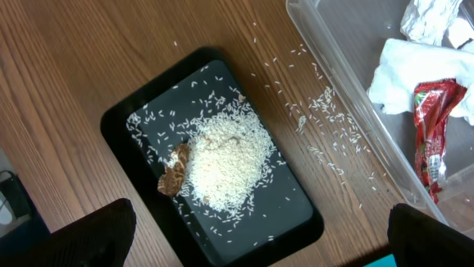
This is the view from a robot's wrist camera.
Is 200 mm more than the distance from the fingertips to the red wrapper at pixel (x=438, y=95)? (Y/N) N
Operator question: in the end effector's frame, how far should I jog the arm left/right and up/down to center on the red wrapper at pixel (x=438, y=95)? right by 197 mm / down by 34 mm
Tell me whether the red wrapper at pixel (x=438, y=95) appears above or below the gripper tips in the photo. above
